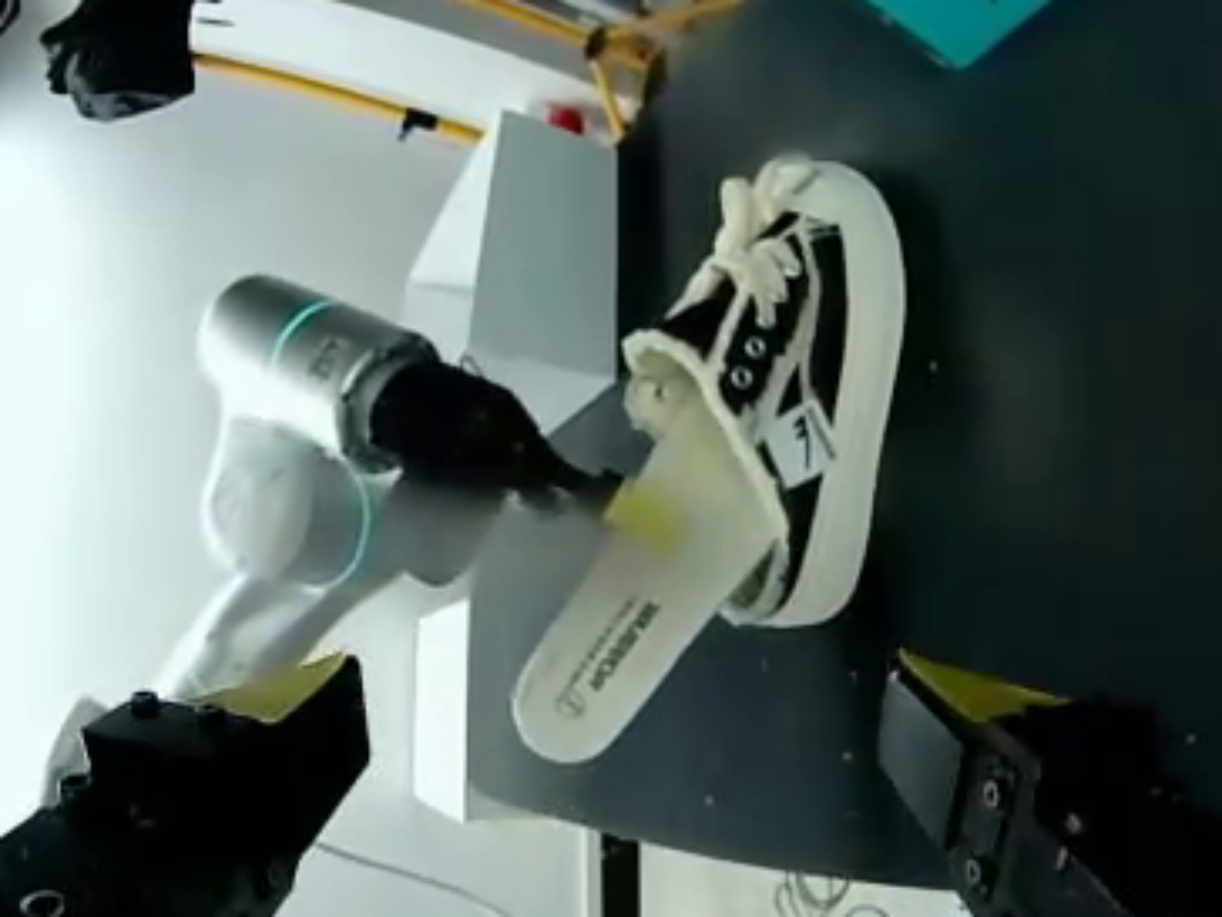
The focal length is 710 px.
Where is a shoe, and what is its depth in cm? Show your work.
Location: (783, 330)
Opposite edges: (629, 367), (887, 410)
Span in pixels = sqrt((887 - 629)^2 + (410 - 367)^2) = 262 px
Real span ≈ 13.4 cm
Distance from the camera = focal length * real span / span in pixels = 710 * 13.4 / 262 = 36.3 cm
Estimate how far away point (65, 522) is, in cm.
127.2
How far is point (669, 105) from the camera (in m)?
0.656
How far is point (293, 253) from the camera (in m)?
1.789
